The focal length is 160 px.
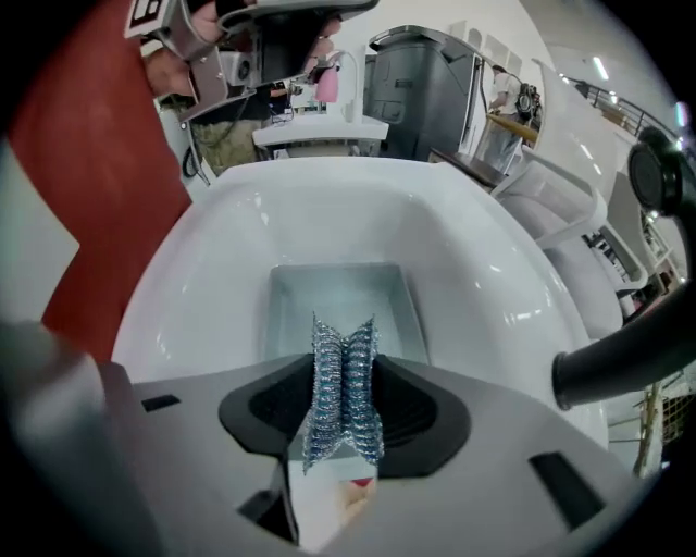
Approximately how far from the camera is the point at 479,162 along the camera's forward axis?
2.051 feet

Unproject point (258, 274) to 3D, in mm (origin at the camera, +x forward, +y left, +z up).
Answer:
(204, 125, 6)

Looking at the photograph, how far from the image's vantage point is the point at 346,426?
73mm

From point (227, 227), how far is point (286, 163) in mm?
142

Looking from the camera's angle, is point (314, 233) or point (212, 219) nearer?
point (212, 219)

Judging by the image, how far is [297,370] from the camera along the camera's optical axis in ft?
0.246

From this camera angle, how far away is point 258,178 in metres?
0.193

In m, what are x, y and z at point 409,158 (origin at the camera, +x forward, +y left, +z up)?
(0.804, -0.340, 0.705)

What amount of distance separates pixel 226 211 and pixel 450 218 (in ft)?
0.875

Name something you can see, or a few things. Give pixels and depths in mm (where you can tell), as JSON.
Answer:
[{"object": "pan", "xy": [337, 293], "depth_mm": 217}, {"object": "sink", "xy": [207, 251]}, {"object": "scrubber", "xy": [342, 358], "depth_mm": 92}]

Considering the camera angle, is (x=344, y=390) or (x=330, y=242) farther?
(x=330, y=242)

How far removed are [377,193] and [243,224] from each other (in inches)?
7.20

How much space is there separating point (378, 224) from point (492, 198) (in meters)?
0.176

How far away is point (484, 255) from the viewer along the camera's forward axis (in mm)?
133

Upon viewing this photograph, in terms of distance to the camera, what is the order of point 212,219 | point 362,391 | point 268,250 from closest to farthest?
point 362,391 < point 212,219 < point 268,250

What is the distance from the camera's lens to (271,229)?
21.3 cm

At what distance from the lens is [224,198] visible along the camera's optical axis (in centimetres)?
16.9

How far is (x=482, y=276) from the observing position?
0.127 m
